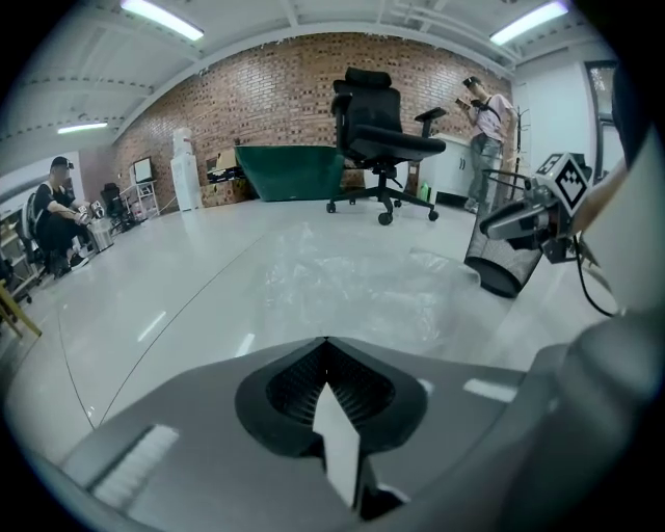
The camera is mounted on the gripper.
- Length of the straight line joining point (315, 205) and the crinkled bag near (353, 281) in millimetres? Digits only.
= 1070
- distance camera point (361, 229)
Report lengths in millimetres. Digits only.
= 678
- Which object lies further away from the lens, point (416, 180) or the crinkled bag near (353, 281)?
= point (416, 180)
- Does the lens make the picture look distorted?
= Yes, it has a strong fisheye look with curved lines and dark corners.
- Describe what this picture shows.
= A wide-angle view from a gripper shows a room with a glossy floor, a brick wall, an office chair, a mesh bin held near another gripper, clear plastic on the floor and people in the background.
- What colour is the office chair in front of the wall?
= The office chair is black.
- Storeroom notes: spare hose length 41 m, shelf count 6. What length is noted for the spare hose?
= The spare hose is noted as 41 m long.
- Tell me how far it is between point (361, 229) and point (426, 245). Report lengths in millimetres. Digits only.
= 282
